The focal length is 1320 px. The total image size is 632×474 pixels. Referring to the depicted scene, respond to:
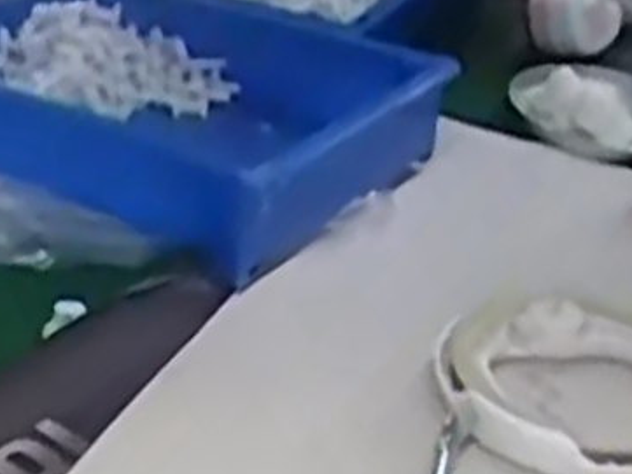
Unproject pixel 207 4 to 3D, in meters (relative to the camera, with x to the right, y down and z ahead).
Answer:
(-0.071, -0.152, 0.864)

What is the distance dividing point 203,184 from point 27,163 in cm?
11.8

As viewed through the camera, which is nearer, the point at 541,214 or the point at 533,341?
the point at 533,341

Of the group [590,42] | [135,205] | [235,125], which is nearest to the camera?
[135,205]

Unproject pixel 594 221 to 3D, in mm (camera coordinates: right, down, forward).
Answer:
(170, -10, 809)

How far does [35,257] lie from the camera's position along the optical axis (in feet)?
2.31

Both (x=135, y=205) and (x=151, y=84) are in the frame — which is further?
(x=151, y=84)

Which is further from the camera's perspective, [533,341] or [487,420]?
[533,341]

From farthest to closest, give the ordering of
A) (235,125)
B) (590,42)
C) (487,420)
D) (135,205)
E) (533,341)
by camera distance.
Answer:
(590,42), (235,125), (135,205), (533,341), (487,420)

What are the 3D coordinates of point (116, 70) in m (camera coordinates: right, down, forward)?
(-0.129, -0.107, 0.853)

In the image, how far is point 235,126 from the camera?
811 millimetres

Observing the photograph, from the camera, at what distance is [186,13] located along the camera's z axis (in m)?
0.86

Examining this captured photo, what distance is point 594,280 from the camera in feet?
2.66

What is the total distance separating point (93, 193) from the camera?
0.73 metres

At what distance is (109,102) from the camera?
82.0 cm

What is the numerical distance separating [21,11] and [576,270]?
1.282ft

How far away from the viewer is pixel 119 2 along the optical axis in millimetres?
881

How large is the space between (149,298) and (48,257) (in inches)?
2.85

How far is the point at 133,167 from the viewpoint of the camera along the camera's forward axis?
71.6 cm

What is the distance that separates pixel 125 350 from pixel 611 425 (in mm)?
232

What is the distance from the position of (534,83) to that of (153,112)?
0.28 meters

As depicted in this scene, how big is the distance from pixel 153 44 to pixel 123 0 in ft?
0.14

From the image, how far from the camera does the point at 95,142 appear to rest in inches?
28.52
